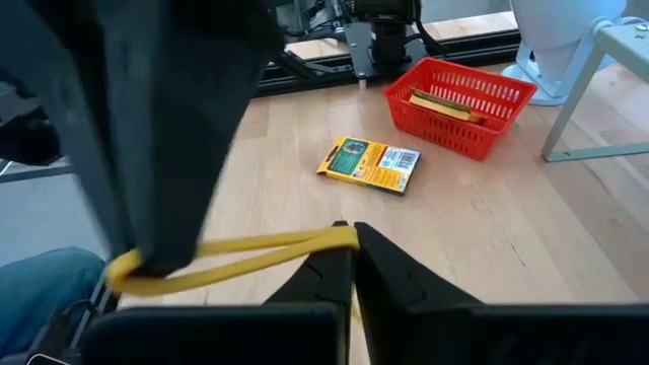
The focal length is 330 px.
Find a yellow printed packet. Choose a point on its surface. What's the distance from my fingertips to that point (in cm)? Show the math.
Where the fingertips would meet: pixel (355, 237), depth ≈ 10.9 cm
Yellow printed packet: pixel (370, 163), depth ≈ 40.4 cm
Ahead = object depth - fingertip depth = 40.4 - 10.9 = 29.5 cm
Right of the fingertips ≈ 4.8 cm
Down from the fingertips ≈ -4.1 cm
Total distance = √(ahead² + right² + down²) = √(29.5² + 4.8² + (-4.1)²) = 30.2 cm
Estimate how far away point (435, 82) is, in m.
0.476
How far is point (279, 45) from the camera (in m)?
0.109
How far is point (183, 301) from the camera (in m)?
0.321
